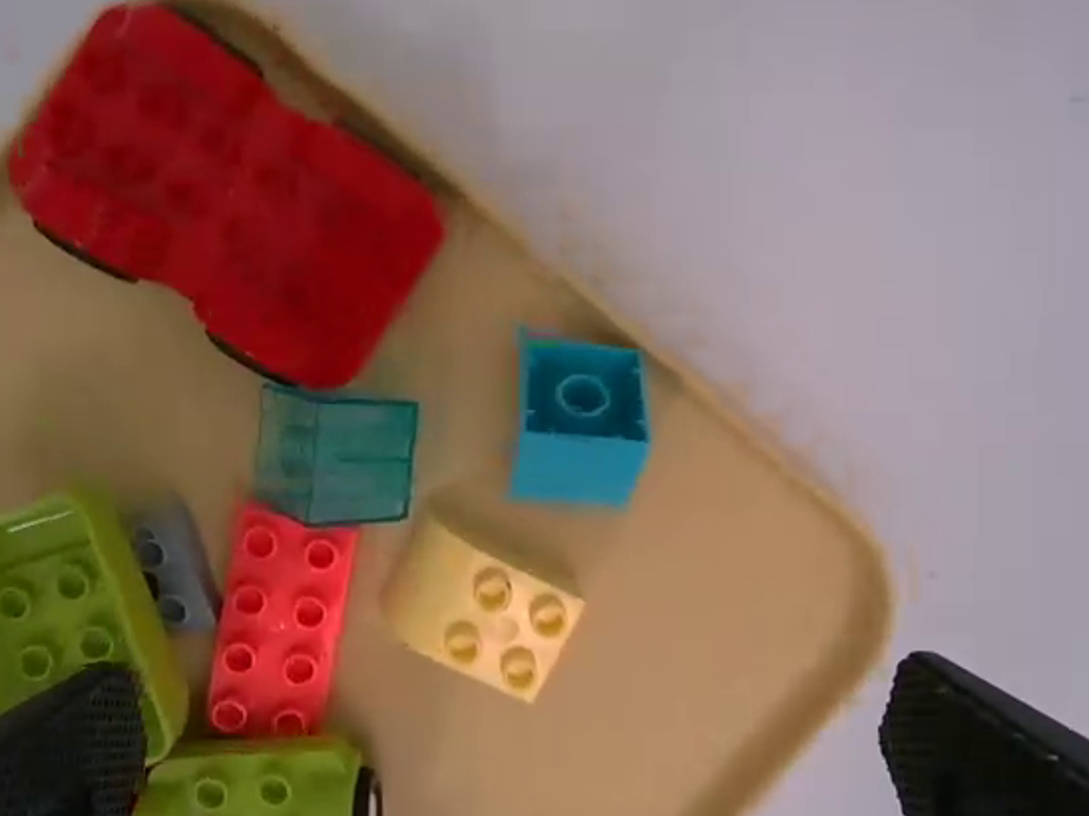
(1) From the camera's view, would pushing the car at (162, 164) on its left side make it slide toward the paler yellow studded block at (466, 606)?
A) no
B) yes
Solution: B
(2) With image x growing to the right, if the target is the paler yellow studded block at (466, 606) and the gripper is at the car, is the error (target x minus gripper x) positive or negative?
A) positive
B) negative
Solution: A
